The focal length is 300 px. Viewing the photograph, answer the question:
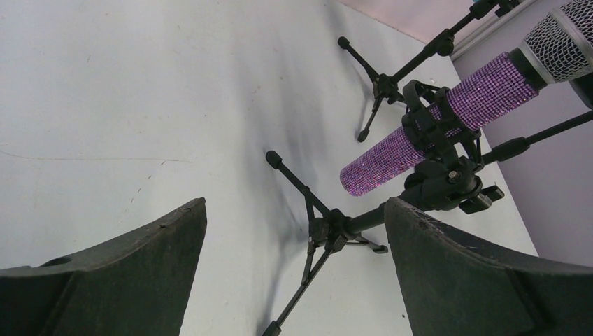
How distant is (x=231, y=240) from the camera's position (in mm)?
296

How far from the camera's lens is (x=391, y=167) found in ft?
0.935

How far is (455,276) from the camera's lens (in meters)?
0.082

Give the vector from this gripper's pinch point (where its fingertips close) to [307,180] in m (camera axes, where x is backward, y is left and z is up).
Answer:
(-0.230, -0.013, 0.003)

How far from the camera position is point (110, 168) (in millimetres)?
264

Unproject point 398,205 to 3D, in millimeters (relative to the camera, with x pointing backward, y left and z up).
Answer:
(-132, -44, -16)

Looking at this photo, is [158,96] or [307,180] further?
[307,180]

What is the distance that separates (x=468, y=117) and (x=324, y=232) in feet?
0.512

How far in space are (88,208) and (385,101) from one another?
1.583 ft

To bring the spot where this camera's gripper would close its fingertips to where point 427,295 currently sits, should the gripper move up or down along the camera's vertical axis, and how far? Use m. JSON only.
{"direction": "down", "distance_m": 0.024}

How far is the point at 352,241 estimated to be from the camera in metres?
0.379

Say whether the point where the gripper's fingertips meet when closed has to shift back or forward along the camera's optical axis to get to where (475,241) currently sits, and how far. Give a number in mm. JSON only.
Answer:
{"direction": "back", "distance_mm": 58}

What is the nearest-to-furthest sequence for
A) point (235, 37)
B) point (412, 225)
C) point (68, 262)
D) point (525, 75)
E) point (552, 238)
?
point (68, 262), point (412, 225), point (525, 75), point (235, 37), point (552, 238)

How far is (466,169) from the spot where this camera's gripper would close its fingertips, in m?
0.128

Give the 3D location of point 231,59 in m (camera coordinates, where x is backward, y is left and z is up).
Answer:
(-0.394, 0.088, 0.143)

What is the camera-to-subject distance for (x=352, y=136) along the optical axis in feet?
1.513

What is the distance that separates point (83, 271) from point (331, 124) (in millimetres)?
403

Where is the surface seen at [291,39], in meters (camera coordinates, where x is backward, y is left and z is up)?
(-0.481, 0.012, 0.206)

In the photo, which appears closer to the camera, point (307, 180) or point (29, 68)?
point (29, 68)

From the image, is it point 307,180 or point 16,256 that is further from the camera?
point 307,180

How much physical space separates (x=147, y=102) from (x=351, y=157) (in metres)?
0.272

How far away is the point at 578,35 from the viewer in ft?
0.602

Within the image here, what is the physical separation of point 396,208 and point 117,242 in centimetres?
10.7

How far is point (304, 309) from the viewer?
0.308 metres

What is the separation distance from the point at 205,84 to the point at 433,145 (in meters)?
0.262

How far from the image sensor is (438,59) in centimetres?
77.6

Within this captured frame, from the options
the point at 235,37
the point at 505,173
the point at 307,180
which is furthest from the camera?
the point at 505,173
